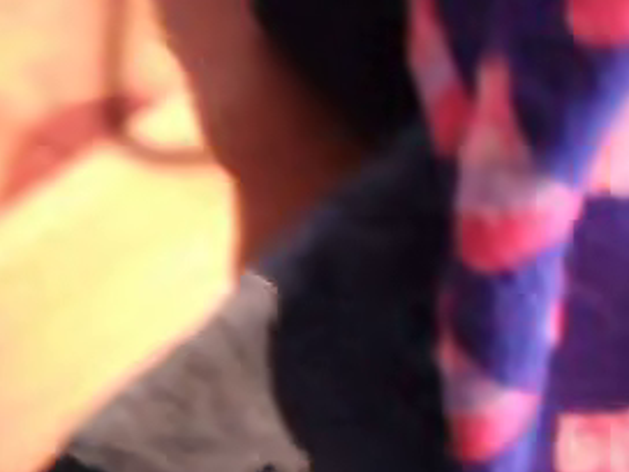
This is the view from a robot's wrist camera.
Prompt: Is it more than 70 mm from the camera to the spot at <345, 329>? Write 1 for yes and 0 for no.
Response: 1

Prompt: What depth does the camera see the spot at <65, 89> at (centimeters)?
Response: Approx. 17.9 cm

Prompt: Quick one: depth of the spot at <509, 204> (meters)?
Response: Approx. 0.119 m

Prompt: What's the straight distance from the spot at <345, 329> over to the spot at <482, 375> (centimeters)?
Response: Approx. 3.5 cm

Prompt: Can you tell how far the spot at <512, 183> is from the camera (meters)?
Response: Approx. 0.118 m

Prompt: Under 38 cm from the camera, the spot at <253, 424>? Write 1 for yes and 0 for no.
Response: 1

